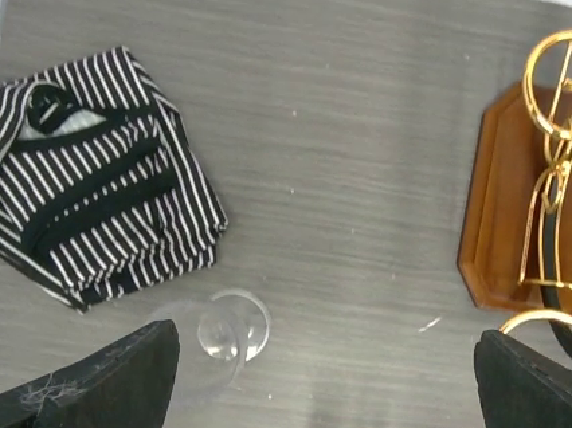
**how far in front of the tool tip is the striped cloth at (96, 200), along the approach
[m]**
0.26 meters.

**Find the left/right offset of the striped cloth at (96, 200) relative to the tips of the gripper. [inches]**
8 inches to the left.

